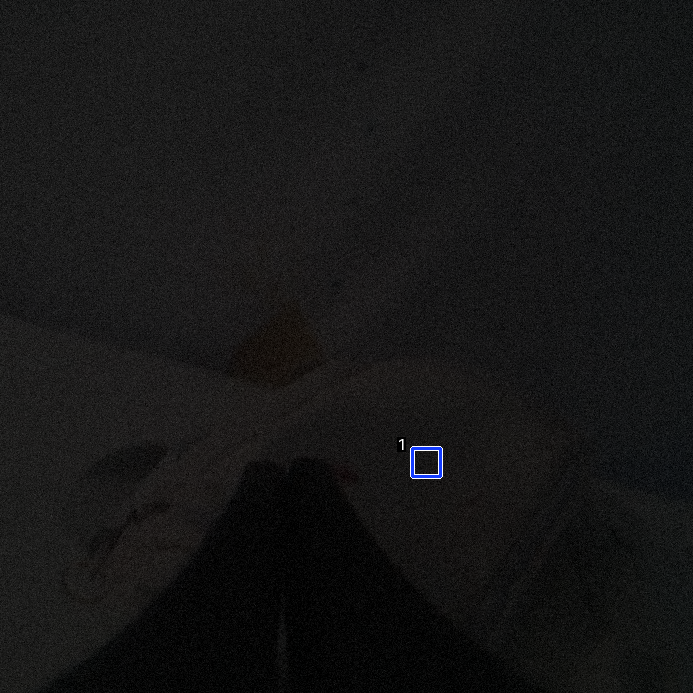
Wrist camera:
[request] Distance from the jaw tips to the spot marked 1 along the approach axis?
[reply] 0.350 m ahead.
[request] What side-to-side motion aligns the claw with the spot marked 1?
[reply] It comes to 0.106 m to the right.
